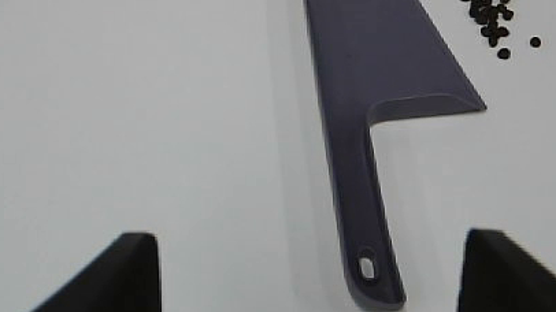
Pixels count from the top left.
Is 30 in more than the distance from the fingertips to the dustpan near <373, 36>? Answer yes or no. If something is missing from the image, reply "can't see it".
Yes
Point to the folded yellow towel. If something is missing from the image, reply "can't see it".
can't see it
